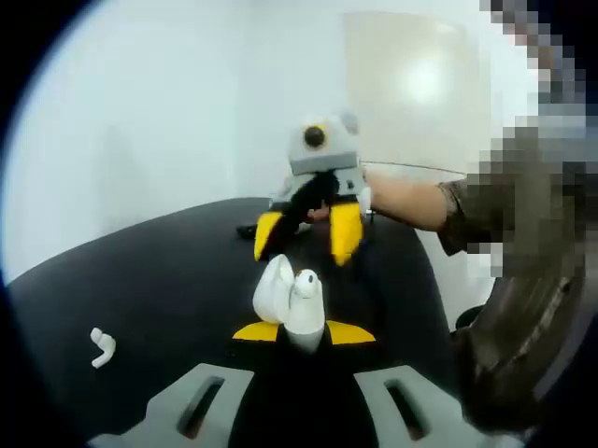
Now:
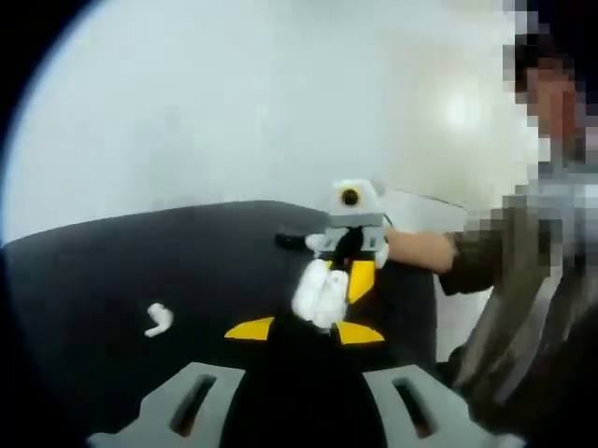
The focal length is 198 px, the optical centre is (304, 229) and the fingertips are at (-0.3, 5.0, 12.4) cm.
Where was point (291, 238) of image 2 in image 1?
[252, 228]
